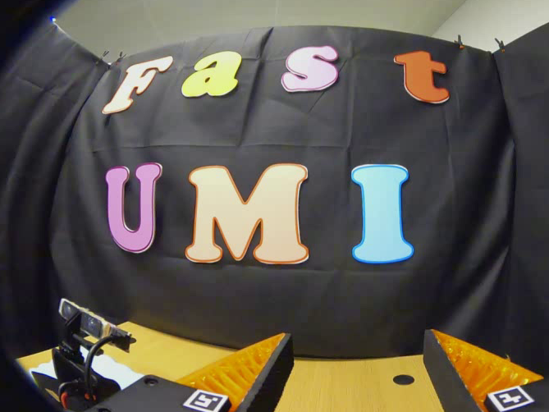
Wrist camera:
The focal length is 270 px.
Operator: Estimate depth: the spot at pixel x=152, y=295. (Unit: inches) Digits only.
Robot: 29.5
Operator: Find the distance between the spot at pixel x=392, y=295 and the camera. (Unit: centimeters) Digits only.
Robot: 62.6
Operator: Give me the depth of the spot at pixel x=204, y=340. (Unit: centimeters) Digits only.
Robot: 72.3
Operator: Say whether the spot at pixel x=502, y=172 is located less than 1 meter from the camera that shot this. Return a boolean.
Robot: True
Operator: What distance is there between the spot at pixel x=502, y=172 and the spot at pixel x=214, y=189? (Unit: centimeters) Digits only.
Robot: 90.5
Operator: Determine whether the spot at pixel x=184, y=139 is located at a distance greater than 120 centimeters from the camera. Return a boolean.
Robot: False
